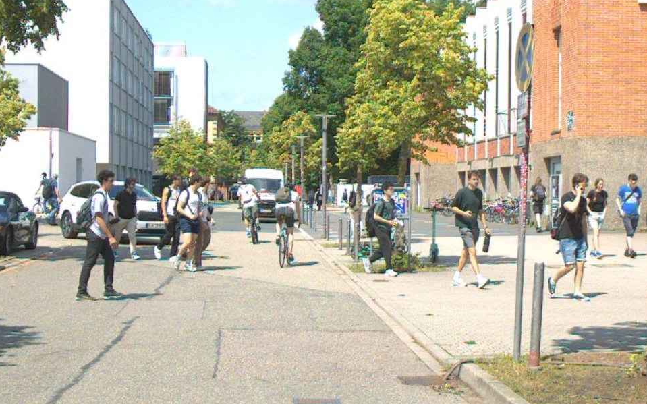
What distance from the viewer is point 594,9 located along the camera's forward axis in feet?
122

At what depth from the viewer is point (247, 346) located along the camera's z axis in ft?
37.6

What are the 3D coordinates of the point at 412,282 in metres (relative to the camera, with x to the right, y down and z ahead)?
(1.56, 1.35, 19.23)

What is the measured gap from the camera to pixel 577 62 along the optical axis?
1461 inches

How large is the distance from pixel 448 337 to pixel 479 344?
0.58m

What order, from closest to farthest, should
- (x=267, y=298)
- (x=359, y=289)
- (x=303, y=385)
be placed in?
(x=303, y=385) → (x=267, y=298) → (x=359, y=289)

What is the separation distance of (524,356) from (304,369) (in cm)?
199

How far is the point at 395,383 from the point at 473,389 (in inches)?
28.9

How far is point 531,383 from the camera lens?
333 inches

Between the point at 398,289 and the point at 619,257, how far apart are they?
821cm

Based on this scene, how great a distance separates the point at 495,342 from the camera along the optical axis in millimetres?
11719

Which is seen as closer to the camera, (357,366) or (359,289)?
(357,366)

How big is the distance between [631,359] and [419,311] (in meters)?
4.72

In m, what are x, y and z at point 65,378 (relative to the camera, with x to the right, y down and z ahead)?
(-2.20, 1.44, 9.26)

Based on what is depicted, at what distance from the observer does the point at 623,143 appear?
37.2m

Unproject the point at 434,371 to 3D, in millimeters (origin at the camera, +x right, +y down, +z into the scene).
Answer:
(1020, 1494, 10092)

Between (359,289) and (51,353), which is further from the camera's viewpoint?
(359,289)

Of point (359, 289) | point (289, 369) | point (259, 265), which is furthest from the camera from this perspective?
point (259, 265)

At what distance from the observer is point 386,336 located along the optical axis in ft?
40.7

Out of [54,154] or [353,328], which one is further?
[54,154]

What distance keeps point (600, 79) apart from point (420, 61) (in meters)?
16.5

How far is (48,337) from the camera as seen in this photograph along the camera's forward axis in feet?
37.9

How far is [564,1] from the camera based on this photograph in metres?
38.6
